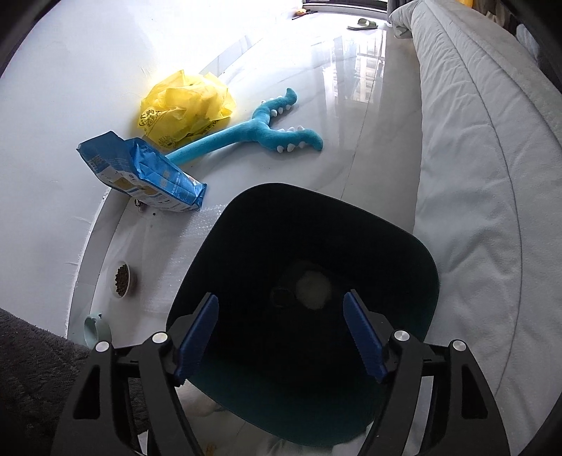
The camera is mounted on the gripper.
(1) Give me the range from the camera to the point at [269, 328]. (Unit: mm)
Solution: 395 mm
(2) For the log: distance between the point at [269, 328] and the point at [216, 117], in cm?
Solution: 61.7 cm
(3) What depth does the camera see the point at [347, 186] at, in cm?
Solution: 49.6 cm
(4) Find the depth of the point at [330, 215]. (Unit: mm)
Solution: 195 mm
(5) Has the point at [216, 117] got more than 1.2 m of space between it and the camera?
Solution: no
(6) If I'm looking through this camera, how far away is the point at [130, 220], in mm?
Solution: 612 mm
